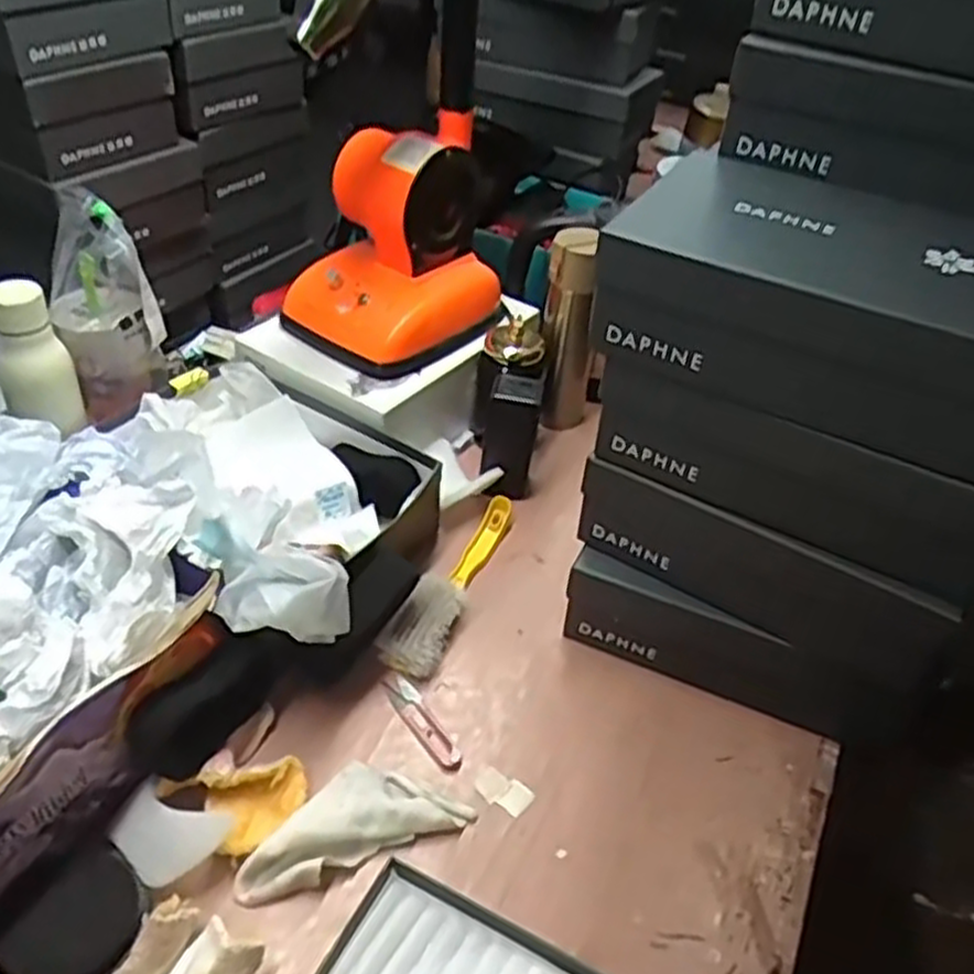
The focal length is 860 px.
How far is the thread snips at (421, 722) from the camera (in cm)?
73.5
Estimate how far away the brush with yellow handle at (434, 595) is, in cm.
84.8
